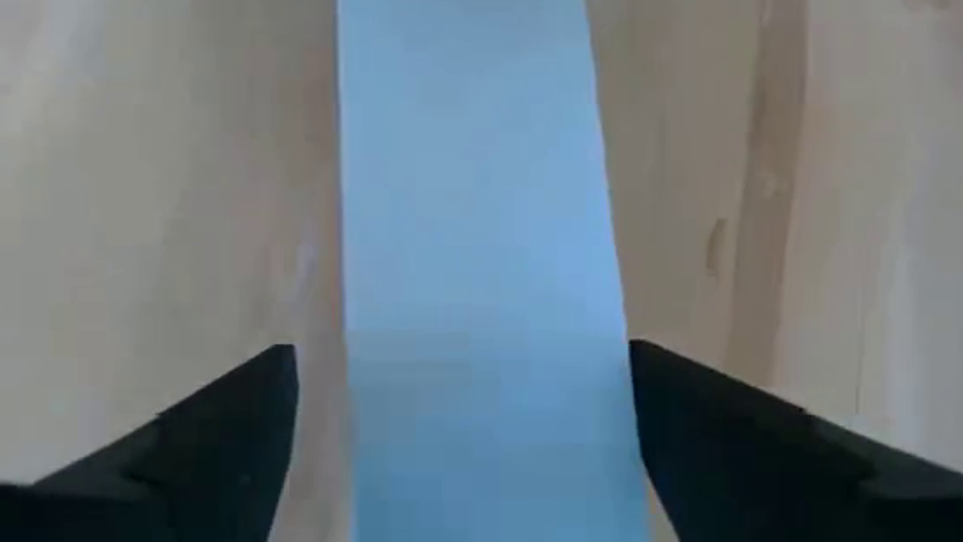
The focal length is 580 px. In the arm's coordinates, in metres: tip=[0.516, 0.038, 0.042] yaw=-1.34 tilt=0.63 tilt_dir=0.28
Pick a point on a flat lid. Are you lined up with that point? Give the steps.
Flat lid: pixel (468, 228)
Spot straight below the gripper: (469, 379)
Gap right in the picture ≈ -0.001 m
Gap up in the picture ≈ 0.026 m
Picture right, in the arm's axes = (cos(yaw), sin(yaw)) = (cos(-1.34), sin(-1.34)) = (0.229, -0.973)
Picture up, in the arm's axes = (-sin(yaw), cos(yaw)) = (0.973, 0.229)
Move = gap right * picture right + gap up * picture up = -0.001 * (0.229, -0.973) + 0.026 * (0.973, 0.229) = (0.025, 0.007) m
Goal = tip + move = (0.516, 0.038) + (0.025, 0.007) = (0.541, 0.045) m
Distance to move = sqrt(0.025^2 + 0.007^2) = 0.026 m
Lined up (within 0.02 m)? 0.026 >= 0.02, so no
